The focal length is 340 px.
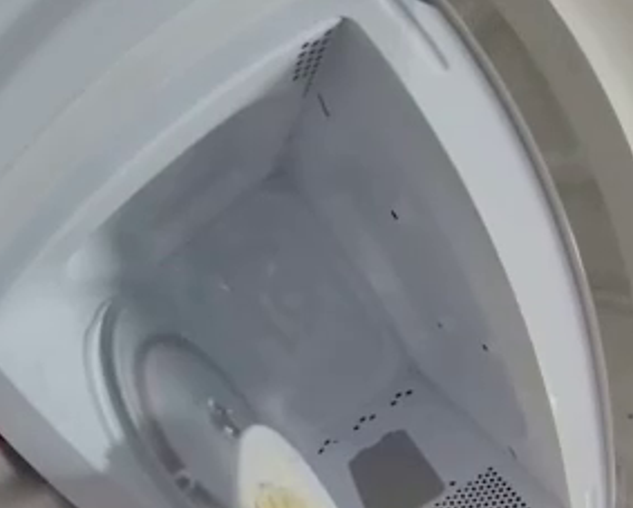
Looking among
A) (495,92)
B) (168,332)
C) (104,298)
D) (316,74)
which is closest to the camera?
(495,92)

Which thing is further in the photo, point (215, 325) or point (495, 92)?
point (215, 325)

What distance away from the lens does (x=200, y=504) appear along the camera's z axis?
140mm

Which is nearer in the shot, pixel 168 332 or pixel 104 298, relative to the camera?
pixel 104 298

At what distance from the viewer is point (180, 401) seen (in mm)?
197

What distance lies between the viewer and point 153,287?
29.3 centimetres

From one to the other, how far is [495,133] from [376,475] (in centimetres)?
29.0

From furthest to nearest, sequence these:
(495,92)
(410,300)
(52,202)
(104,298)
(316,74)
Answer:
(410,300)
(104,298)
(316,74)
(495,92)
(52,202)

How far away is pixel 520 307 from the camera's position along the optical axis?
0.125 metres

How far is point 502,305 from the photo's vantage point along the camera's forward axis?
0.136 metres

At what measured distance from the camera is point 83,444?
0.345 ft

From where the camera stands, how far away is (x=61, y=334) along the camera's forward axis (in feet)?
0.456

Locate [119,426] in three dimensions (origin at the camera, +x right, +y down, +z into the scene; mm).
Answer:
(-95, 80, 129)

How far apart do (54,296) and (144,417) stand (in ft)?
0.274

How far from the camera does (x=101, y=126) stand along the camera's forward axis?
0.082 m

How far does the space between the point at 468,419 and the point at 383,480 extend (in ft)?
0.320

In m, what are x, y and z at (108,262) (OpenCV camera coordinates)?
(-0.148, -0.001, 0.218)

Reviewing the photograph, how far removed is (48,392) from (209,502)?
0.364 feet

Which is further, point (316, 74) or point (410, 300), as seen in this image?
point (410, 300)

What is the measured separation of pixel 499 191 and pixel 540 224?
22mm

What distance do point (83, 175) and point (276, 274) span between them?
283 millimetres

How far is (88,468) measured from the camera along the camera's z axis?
0.329 feet

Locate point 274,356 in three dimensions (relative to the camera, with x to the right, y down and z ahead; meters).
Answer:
(-0.047, 0.116, 0.371)
